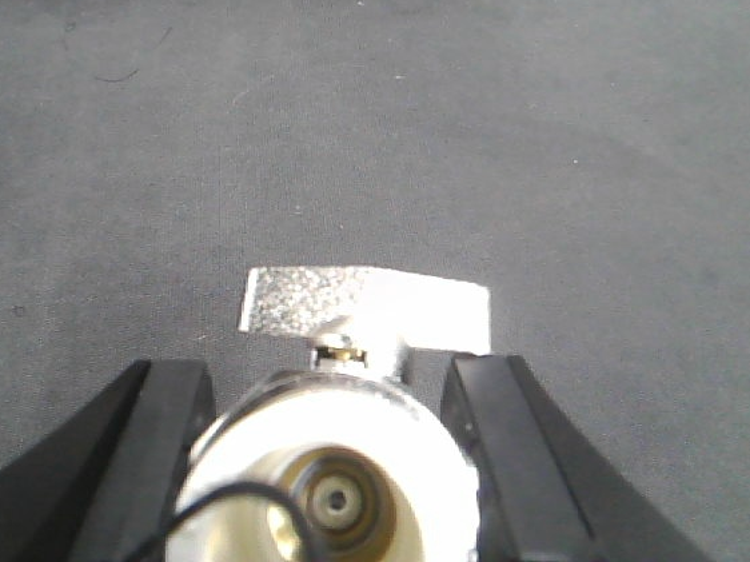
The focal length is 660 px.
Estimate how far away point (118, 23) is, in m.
0.667
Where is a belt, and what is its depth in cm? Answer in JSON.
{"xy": [372, 94], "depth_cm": 60.6}
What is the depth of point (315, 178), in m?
0.544
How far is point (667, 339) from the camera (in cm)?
45.4
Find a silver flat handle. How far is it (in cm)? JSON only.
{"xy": [366, 307], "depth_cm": 12.8}
